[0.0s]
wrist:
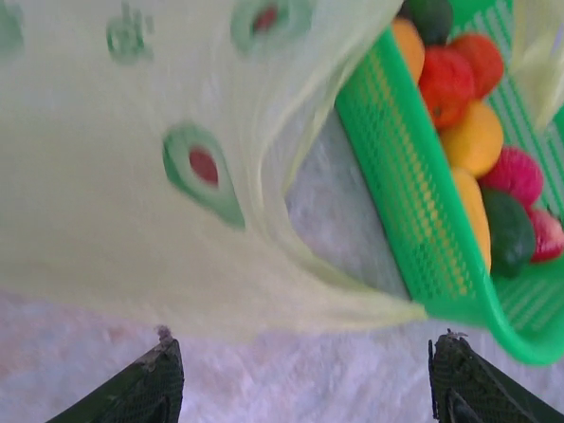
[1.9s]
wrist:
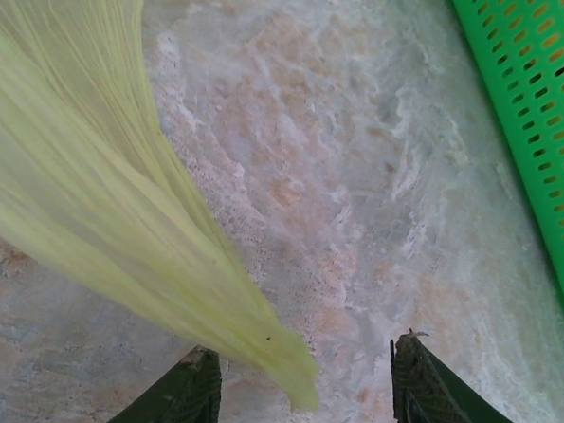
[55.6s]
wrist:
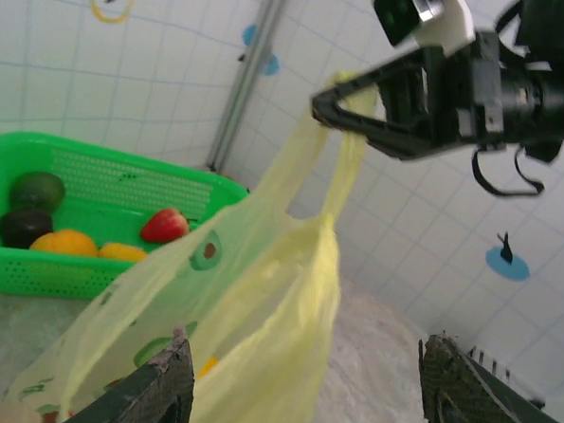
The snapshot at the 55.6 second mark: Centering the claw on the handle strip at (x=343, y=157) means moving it 2.6 centimetres right and 0.0 centimetres up.
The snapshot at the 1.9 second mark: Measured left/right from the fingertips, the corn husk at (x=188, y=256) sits 3.6 centimetres left.
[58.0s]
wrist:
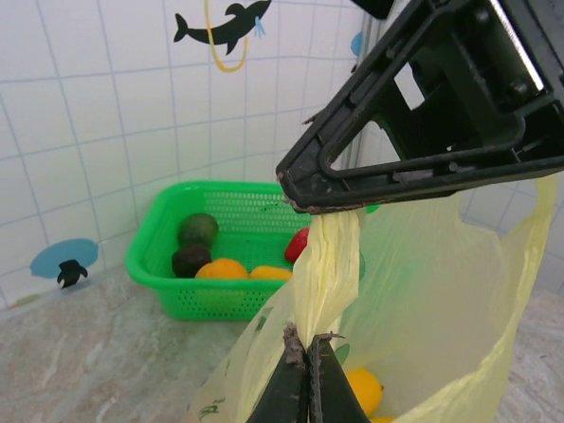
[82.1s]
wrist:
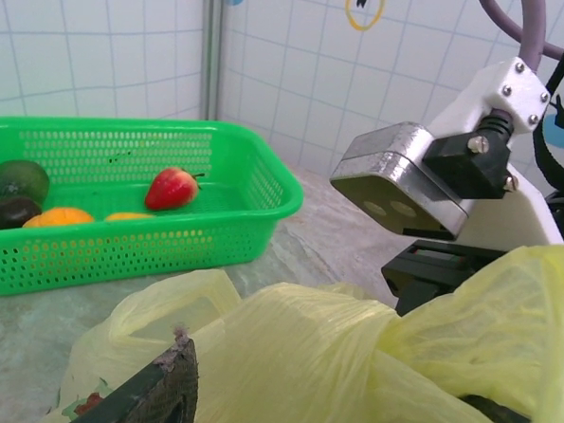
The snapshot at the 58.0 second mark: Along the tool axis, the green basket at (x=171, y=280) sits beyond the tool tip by 27.8 centimetres.
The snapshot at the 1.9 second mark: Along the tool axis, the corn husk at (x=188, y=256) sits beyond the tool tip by 2.8 centimetres.
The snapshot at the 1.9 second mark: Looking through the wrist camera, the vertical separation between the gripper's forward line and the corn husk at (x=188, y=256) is 1.3 centimetres up.
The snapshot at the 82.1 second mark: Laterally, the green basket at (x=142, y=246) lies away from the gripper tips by 16.5 centimetres left.
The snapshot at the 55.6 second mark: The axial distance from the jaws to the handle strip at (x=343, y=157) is 17.9 centimetres.
